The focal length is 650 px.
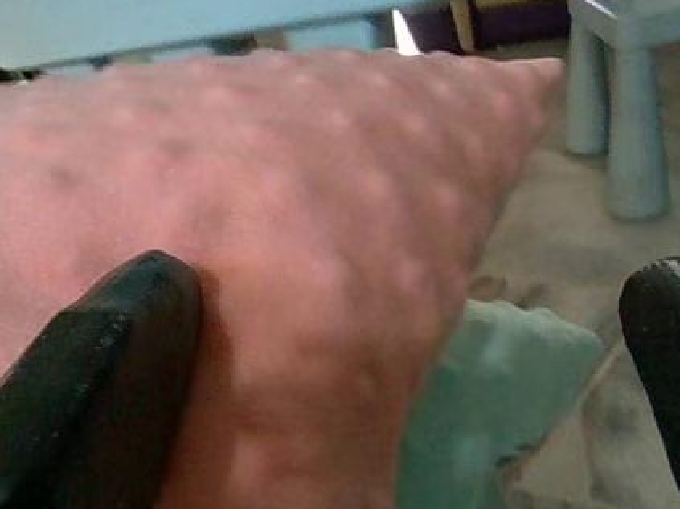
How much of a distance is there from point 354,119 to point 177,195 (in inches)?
2.16

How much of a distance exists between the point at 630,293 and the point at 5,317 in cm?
9.6

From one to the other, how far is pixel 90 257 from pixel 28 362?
0.043 meters

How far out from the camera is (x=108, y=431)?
6.9cm

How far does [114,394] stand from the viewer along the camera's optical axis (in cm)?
7.0

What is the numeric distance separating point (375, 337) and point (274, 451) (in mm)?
30

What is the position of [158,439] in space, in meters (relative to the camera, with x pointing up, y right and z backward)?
(-0.024, -0.023, -0.086)

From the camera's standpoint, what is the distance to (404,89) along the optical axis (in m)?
0.187

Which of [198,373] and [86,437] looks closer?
[86,437]

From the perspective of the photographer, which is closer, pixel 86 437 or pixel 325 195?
pixel 86 437

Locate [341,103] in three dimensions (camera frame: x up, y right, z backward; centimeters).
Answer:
(3.8, 0.1, -16.7)

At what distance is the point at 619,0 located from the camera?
83.5 centimetres

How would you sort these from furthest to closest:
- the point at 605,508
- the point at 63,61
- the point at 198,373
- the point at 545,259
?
the point at 545,259 → the point at 605,508 → the point at 63,61 → the point at 198,373

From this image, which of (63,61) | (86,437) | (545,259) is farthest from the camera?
(545,259)

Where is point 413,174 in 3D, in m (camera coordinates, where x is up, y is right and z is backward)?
(0.019, 0.017, -0.154)

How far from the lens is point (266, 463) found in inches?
3.71

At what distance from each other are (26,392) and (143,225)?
5.4 cm

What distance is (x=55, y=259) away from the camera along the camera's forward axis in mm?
111

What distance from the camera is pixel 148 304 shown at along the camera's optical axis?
0.083 meters

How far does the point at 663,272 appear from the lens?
0.303 ft

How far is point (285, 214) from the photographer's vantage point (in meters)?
0.118

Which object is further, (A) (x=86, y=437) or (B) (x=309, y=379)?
(B) (x=309, y=379)

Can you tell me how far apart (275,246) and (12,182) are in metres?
0.057
